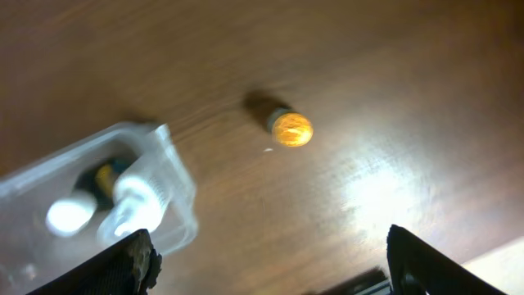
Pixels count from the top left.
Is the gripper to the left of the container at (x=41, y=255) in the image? no
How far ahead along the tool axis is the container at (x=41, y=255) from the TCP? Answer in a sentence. In the gripper's forward direction, the gap from the tips to the container at (x=41, y=255) measures 19.1 cm.
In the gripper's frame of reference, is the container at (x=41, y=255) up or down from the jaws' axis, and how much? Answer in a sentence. In the tool frame, the up-or-down offset from the tool line to the container at (x=41, y=255) is 21.2 cm down.
